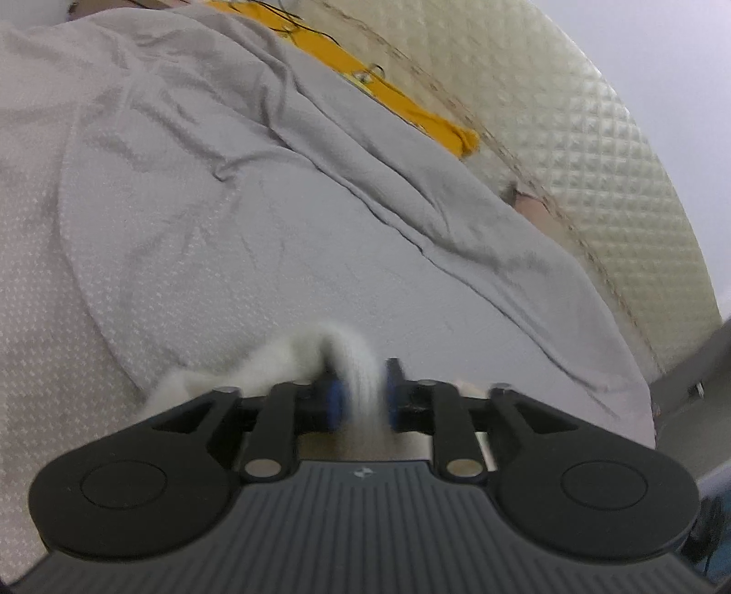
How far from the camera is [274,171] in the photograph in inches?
13.93

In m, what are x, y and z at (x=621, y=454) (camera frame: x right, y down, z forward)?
(0.056, 0.037, 0.052)

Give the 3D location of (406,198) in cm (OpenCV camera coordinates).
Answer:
(6.0, -12.6, 49.2)

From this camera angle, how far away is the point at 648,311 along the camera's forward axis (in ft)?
2.841

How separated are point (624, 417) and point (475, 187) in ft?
2.346

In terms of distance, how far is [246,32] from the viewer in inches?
15.12

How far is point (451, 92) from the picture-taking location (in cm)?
72.5

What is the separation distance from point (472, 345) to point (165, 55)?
1.826ft

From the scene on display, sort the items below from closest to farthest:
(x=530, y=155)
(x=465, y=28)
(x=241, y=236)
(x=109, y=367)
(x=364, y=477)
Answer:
(x=364, y=477)
(x=109, y=367)
(x=241, y=236)
(x=465, y=28)
(x=530, y=155)

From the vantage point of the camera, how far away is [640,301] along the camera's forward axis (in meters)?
0.858

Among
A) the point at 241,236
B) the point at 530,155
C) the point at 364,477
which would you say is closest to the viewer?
the point at 364,477

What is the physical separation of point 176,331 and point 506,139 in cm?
83.8

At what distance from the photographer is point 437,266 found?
0.488 metres

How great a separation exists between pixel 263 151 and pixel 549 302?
57.3 cm

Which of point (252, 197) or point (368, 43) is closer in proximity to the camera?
point (252, 197)

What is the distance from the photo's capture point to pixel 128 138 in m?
0.220

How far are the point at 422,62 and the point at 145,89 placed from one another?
667mm

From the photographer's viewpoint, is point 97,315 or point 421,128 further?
point 421,128

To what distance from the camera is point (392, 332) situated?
1.021ft

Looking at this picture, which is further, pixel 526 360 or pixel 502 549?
pixel 526 360

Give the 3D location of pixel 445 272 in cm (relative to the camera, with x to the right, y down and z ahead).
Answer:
(11.7, -1.7, 49.4)

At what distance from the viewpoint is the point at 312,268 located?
29.5 cm

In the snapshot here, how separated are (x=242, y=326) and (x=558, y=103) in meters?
0.874
